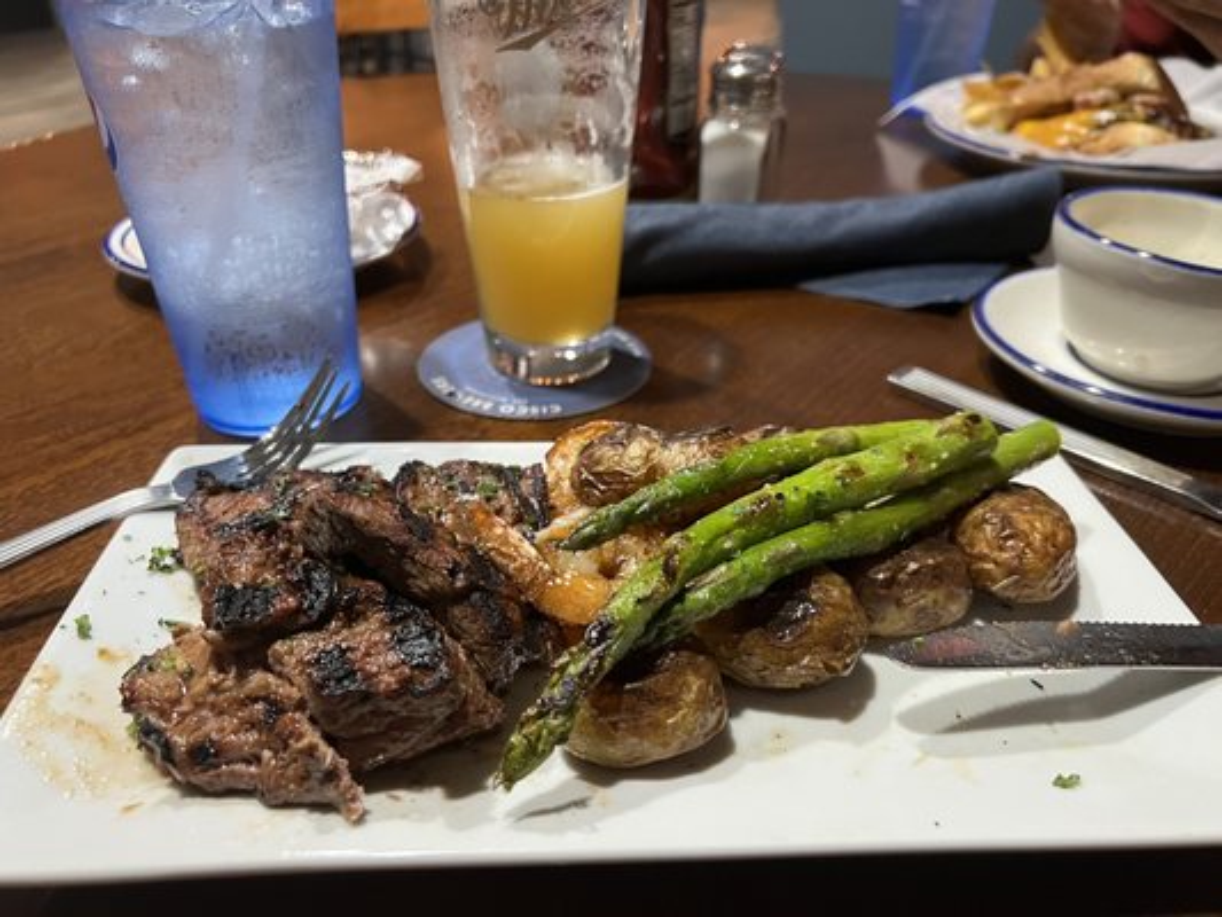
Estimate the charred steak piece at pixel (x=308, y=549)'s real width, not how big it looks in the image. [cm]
4.5 centimetres
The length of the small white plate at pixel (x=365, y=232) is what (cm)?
15.2 centimetres
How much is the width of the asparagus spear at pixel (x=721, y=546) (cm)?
1.4 centimetres
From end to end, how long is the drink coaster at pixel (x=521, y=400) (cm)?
9.5 centimetres
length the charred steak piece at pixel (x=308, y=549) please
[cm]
9.2 centimetres
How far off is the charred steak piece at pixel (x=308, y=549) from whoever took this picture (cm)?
47.8 centimetres
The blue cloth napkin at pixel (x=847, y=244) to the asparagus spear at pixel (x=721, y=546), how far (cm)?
32.5 centimetres
